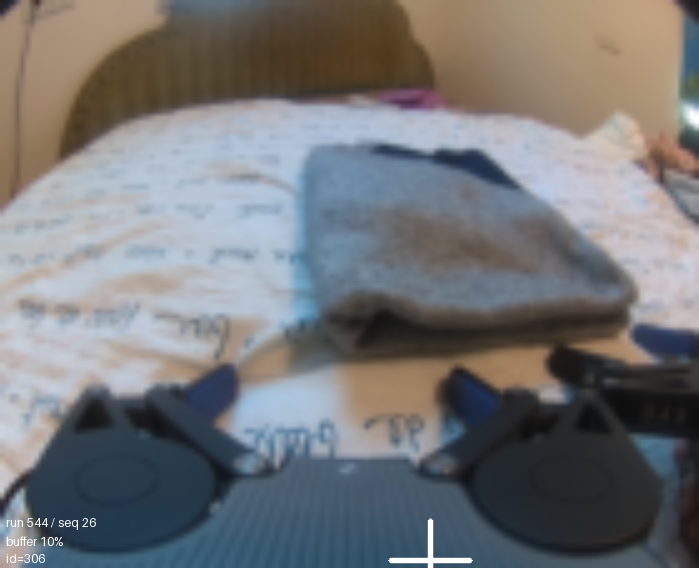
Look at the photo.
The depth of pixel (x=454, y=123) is 57.2 centimetres.
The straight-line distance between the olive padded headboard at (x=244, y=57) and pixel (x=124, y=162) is 77.9 centimetres.
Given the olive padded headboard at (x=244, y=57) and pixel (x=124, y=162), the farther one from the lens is the olive padded headboard at (x=244, y=57).
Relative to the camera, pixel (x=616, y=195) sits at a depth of 37.4 centimetres.
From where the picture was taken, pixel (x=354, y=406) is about 13.1 centimetres away.
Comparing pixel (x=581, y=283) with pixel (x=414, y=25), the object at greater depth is pixel (x=414, y=25).
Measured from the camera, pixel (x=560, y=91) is 132.5 centimetres away.
